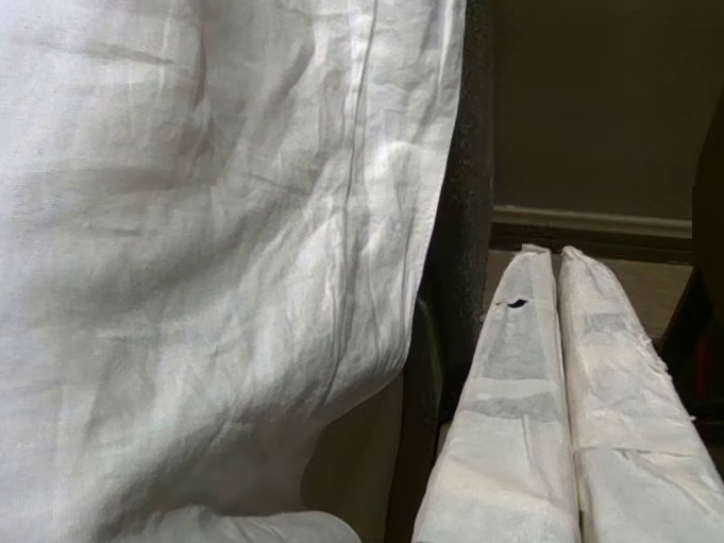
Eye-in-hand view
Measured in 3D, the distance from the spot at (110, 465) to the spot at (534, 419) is 0.111 metres.
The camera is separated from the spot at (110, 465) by 0.164 metres.
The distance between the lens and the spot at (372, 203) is 0.253 metres.
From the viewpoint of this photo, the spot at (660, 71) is 0.648 metres away.
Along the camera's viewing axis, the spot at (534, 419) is 0.088 metres out.
